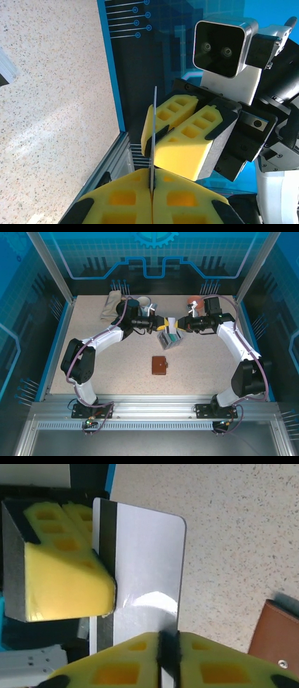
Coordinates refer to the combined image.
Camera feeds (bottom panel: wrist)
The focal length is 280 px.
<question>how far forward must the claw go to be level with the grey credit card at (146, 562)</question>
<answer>0.5 in</answer>
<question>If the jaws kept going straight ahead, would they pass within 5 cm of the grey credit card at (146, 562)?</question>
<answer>yes</answer>
